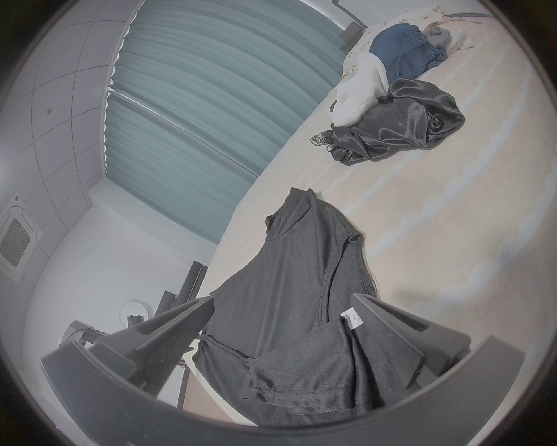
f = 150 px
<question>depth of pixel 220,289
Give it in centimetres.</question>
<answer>approximately 51.3 cm</answer>
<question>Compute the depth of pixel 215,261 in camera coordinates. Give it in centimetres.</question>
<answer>approximately 93.9 cm</answer>
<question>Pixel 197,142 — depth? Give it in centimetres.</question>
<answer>approximately 143.4 cm</answer>
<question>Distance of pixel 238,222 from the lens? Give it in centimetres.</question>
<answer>approximately 95.5 cm</answer>
